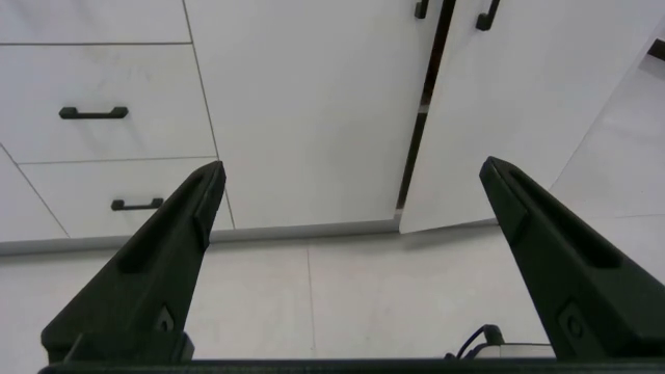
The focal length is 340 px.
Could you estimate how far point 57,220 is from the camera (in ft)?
2.354

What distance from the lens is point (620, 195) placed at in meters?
1.110

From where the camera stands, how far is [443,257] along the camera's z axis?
0.881 meters

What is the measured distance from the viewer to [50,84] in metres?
0.535

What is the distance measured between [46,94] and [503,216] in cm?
69.5

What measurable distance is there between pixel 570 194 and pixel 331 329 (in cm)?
90.1

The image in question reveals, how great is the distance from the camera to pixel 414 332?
29.07 inches

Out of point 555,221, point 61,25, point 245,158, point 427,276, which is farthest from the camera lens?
point 427,276

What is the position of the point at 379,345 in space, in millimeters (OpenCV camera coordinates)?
(97, 318, 714)

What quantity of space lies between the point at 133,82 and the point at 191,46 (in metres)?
0.119

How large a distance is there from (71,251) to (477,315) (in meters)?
0.987

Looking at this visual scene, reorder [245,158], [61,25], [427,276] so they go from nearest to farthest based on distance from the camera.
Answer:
[61,25] < [245,158] < [427,276]

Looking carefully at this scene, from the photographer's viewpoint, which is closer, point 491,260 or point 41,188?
point 41,188

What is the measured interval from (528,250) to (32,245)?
1.063 meters

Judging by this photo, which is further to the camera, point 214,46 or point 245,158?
point 245,158

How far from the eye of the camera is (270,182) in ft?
2.302

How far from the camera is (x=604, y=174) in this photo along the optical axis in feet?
3.870

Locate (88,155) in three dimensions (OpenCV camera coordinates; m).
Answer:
(-0.449, -0.070, 0.621)

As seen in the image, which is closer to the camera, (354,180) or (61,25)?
(61,25)

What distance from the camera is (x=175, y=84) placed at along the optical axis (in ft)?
1.811

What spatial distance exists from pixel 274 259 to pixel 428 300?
381 mm

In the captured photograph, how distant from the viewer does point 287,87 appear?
576 mm

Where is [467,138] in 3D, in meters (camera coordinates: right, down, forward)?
(0.266, -0.109, 0.678)
